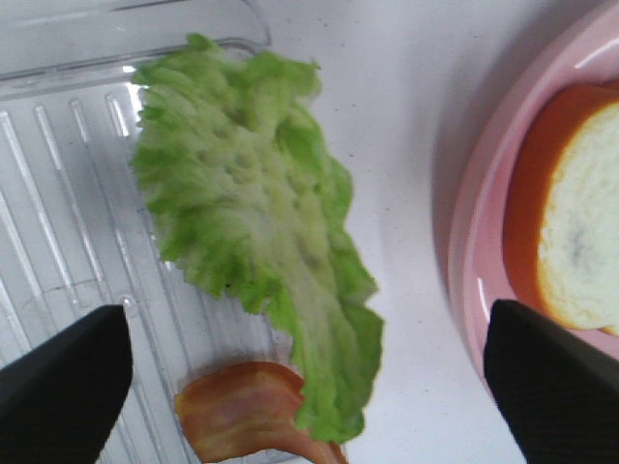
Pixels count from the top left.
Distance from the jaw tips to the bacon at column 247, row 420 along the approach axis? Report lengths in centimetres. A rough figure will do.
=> It's 5cm.
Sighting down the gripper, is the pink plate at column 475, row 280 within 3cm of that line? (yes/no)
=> no
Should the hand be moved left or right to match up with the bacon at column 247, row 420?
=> Easy: left.
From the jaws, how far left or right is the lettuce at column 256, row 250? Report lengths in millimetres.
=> 17mm left or so.
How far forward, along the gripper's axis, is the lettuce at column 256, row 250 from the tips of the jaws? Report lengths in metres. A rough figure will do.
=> Around 0.05m to go.
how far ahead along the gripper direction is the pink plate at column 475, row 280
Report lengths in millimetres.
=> Approximately 65mm.
